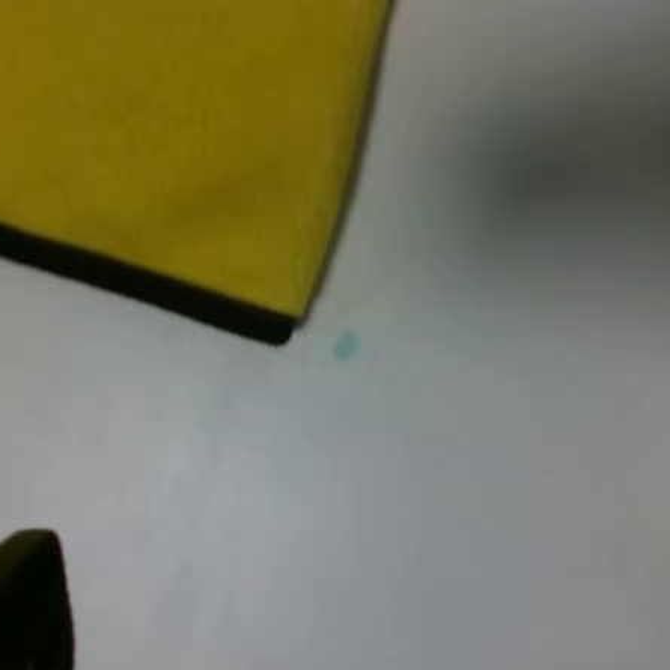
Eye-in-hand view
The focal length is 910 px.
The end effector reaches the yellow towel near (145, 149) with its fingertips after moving 0.057 meters left, 0.033 meters up and 0.151 meters forward.
